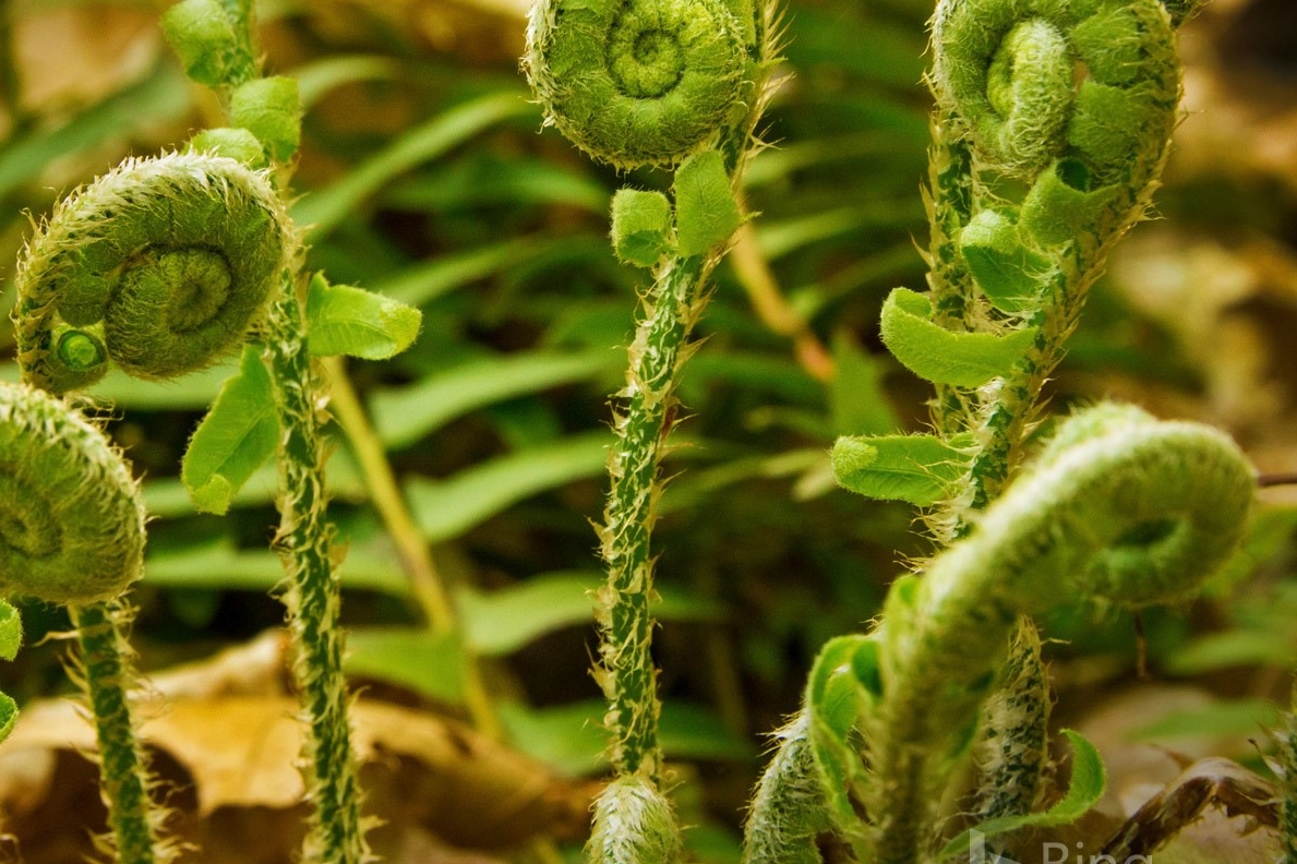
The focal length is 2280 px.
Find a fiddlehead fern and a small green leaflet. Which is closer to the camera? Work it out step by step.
Fiddlehead fern: at (261, 115), depth ≈ 24.8 cm
Small green leaflet: at (839, 720), depth ≈ 21.7 cm
Compare the depths: 21.7 < 24.8
Closer: small green leaflet
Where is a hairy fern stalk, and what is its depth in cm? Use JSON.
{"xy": [684, 107], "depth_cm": 22.7}
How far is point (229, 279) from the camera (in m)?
0.23
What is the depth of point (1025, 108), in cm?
21.6
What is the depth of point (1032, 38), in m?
0.21
